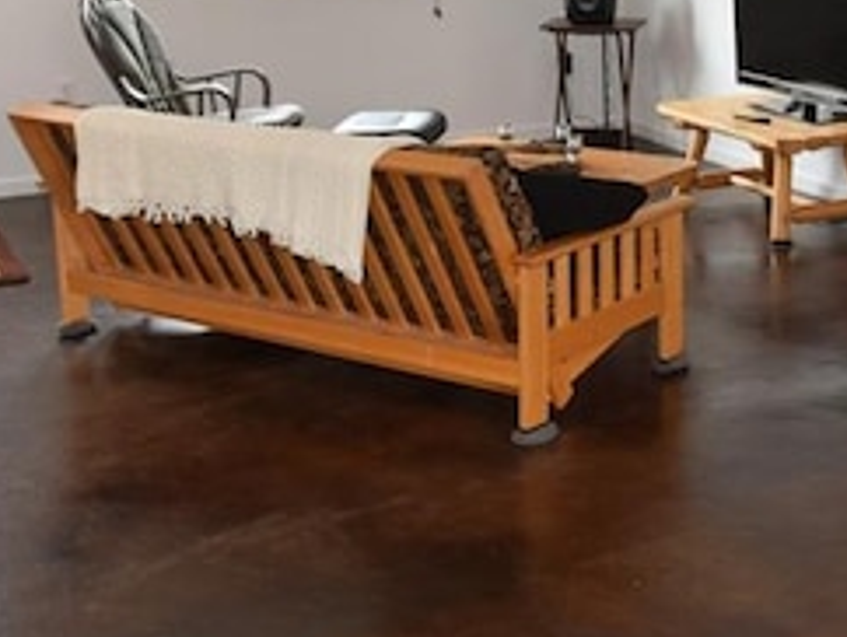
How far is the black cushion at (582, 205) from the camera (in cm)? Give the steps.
Edge pixels: (529, 211), (645, 188)
Actual size ≈ 31.4 cm
Size in the image = √((645 - 529)² + (211 - 188)²) = 118 px
Focal length ≈ 1730 px
Distance = focal length × actual size / size in the image = 1730 × 31.4 / 118 = 460.4 cm
